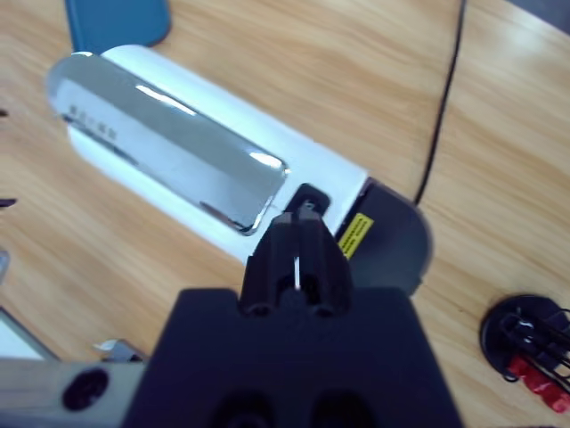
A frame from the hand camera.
Pixel (58,274) or pixel (321,69): which one is farther away from the camera?
(a) pixel (321,69)
(b) pixel (58,274)
Answer: (b)
Pixel (37,325) or pixel (418,59): which one is farther away from the camera?
(a) pixel (418,59)
(b) pixel (37,325)
Answer: (b)
Pixel (207,37) or pixel (545,208): which one is farther away from the camera?
(a) pixel (545,208)
(b) pixel (207,37)
Answer: (b)
Say the depth of pixel (536,45).
(a) 121.4 centimeters
(b) 62.6 centimeters
(c) 32.3 centimeters
(d) 16.6 centimeters
Answer: (c)
Not the pixel distance, the real one: how far is pixel (545,208) from pixel (321,69)?
(a) 75.3 centimeters
(b) 34.3 centimeters
(c) 165.7 centimeters
(d) 364.6 centimeters
Answer: (b)
